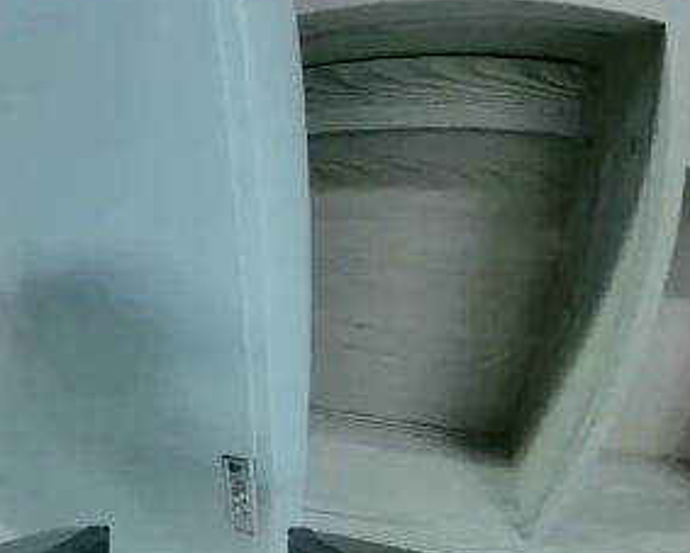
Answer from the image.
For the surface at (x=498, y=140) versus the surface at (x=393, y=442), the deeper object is the surface at (x=393, y=442).
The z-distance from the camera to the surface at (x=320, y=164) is 13.1in.
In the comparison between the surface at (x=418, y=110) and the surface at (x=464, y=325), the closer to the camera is the surface at (x=418, y=110).
